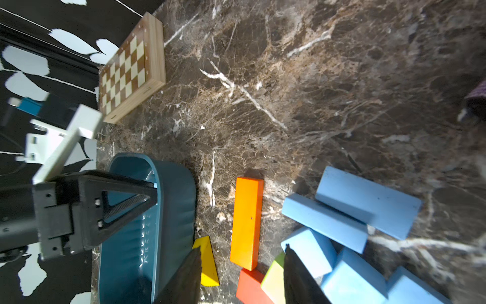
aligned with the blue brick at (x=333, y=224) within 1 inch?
no

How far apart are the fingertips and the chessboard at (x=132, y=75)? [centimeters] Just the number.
36.9

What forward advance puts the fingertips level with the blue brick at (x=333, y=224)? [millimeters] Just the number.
31

